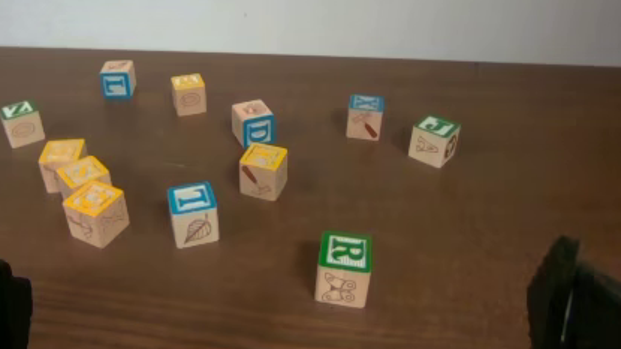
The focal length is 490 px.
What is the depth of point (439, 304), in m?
0.29
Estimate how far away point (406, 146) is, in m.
0.44
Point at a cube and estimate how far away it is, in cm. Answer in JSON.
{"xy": [343, 277], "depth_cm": 28.1}
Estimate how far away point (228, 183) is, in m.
0.40
